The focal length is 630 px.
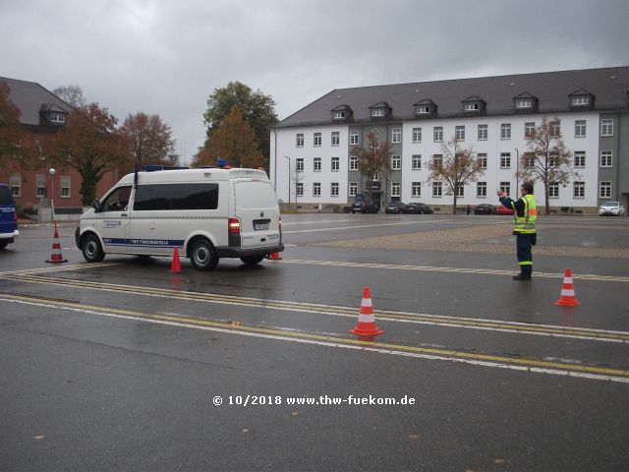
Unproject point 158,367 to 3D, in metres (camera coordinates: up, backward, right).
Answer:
(-1.26, -6.04, -1.50)

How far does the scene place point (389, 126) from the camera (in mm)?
77875

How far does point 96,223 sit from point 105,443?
11958 millimetres

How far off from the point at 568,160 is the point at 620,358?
64727 mm

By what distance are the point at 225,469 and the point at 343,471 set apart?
2.36ft

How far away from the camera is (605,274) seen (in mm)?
13234

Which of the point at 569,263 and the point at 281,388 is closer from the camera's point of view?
the point at 281,388

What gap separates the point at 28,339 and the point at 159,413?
325 cm

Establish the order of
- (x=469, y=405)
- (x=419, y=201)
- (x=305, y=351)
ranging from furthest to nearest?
1. (x=419, y=201)
2. (x=305, y=351)
3. (x=469, y=405)

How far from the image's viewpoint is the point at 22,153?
44281mm

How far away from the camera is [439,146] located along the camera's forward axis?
74.8 metres

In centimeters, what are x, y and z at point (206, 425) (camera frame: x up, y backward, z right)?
(-137, -454, -78)

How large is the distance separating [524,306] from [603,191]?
208ft

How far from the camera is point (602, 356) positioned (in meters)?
6.43

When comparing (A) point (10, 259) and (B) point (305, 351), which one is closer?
(B) point (305, 351)

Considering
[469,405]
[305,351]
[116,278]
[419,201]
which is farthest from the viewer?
[419,201]

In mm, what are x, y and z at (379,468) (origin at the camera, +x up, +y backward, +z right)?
(-1427, -3852, 401)

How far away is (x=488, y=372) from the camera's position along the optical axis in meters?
5.84

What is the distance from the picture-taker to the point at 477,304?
9.59 metres

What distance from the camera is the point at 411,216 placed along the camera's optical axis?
55.5 metres

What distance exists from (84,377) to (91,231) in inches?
411

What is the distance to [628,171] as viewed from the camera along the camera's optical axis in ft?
213
